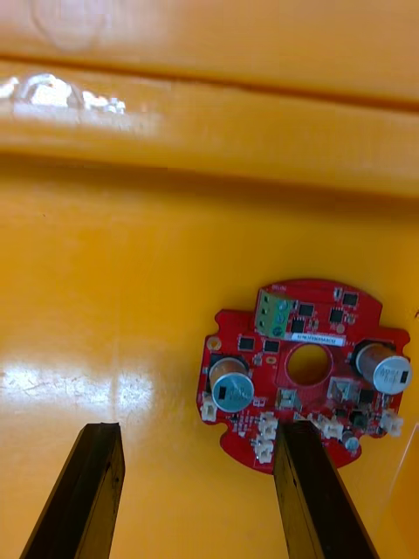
i need the depth for the circuit board located at (305,367) -> 0.152 m
i need the depth for the surface at (291,258) -> 0.140 m
i need the depth for the surface at (164,521) -> 0.187 m
i need the depth for the surface at (278,329) -> 0.130 m
i need the depth for the surface at (337,156) -> 0.066 m
i need the depth for the surface at (125,531) -> 0.188 m
Calculate the distance from the surface at (175,341) to the circuit board located at (305,367). -> 0.059 m
What is the distance between the surface at (256,373) and the surface at (337,156), measured point to point? -> 0.104 m
